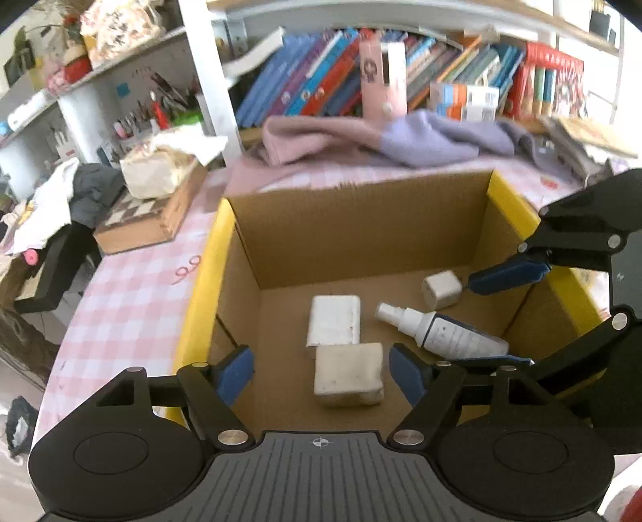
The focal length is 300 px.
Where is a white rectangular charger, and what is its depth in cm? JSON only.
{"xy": [334, 325], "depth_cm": 24.1}
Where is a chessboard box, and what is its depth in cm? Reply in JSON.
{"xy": [148, 217], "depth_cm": 36.6}
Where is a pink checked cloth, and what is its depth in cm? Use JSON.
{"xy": [132, 296], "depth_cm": 33.1}
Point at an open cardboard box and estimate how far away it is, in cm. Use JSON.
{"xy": [352, 225], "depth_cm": 25.3}
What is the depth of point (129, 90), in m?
0.605
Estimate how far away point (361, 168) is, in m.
0.464
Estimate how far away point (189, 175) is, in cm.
44.3
